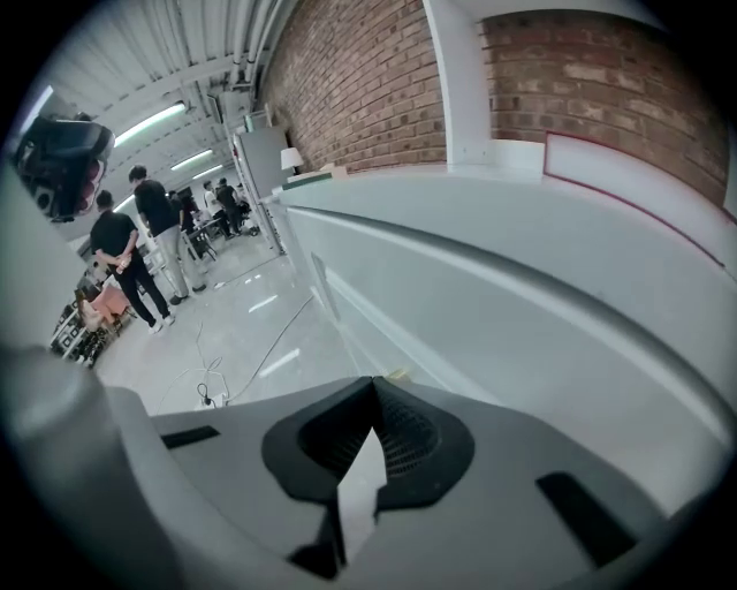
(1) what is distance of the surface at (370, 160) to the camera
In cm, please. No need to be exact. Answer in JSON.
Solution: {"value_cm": 88}
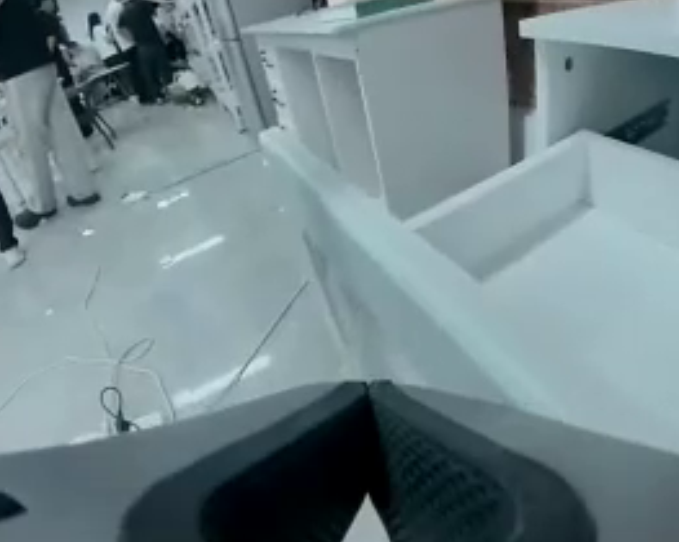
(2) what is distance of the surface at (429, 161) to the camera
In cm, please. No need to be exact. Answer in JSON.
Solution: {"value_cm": 101}
